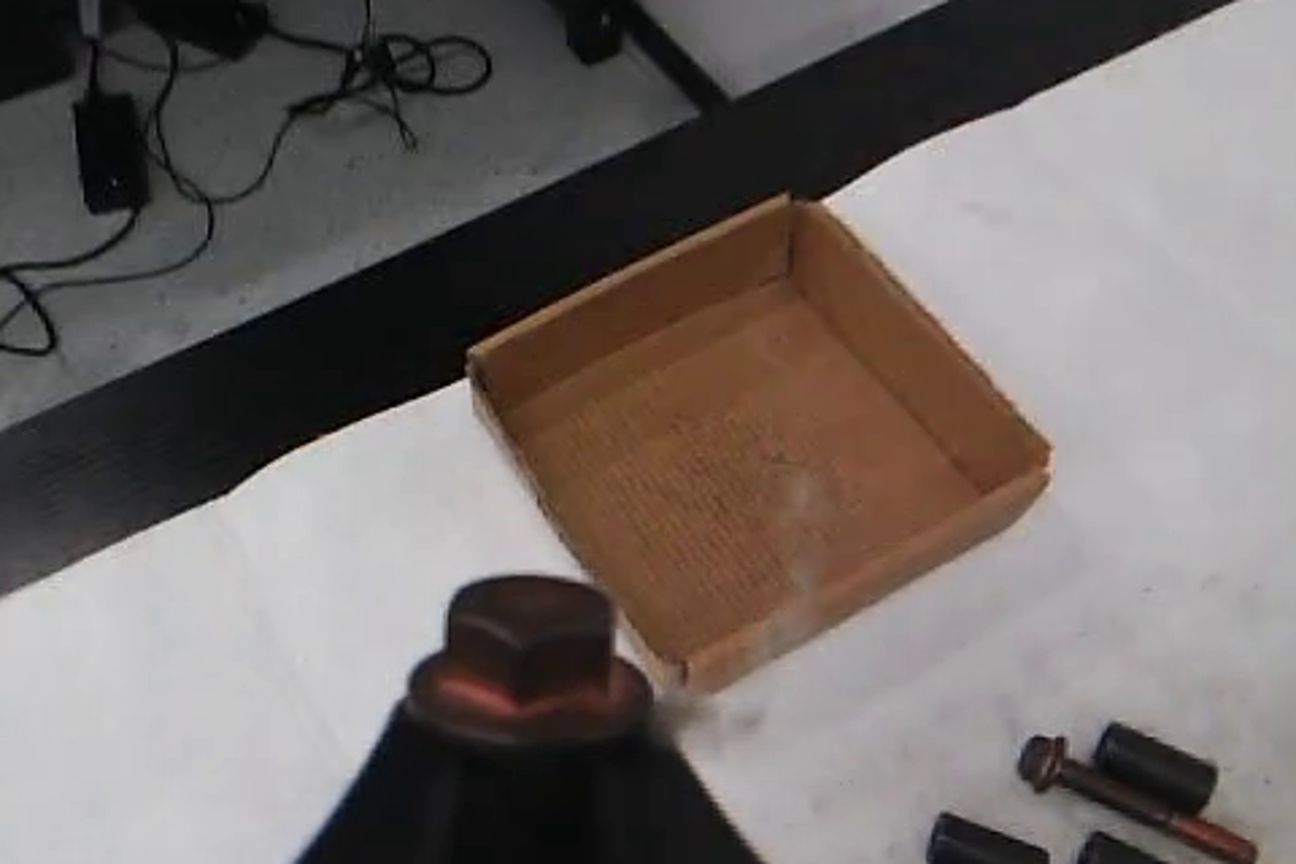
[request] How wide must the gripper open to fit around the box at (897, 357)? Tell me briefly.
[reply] Close to 162 mm.
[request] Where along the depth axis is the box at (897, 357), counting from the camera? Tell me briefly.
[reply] 520 mm, roughly.
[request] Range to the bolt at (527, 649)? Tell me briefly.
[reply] The depth is 103 mm.
